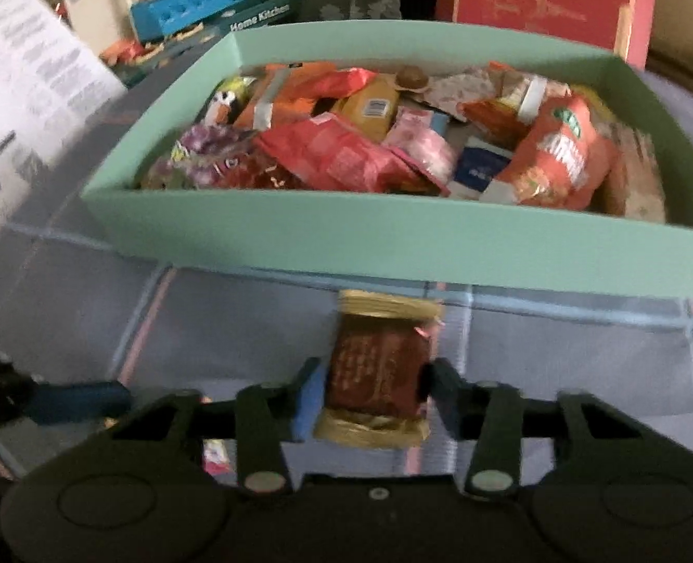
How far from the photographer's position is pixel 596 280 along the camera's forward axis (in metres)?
0.171

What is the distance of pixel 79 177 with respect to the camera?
0.984 feet

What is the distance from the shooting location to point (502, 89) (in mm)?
229

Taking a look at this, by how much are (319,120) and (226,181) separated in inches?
2.42

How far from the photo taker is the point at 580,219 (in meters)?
0.141

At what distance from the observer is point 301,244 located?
186 mm

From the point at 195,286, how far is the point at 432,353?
0.135 m

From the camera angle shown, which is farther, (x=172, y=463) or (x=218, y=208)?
(x=218, y=208)

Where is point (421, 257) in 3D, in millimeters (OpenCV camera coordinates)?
(35, -11, 180)

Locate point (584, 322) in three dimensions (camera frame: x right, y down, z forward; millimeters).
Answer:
(122, 22, 172)

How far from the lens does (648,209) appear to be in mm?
170

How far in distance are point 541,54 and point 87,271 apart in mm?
414

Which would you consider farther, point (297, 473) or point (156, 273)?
point (156, 273)

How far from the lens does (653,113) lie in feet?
0.689

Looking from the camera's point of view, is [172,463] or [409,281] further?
[409,281]

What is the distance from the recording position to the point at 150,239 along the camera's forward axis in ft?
0.672

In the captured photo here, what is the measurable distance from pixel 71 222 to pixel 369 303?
0.870 feet

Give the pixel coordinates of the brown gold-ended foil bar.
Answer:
(380, 366)
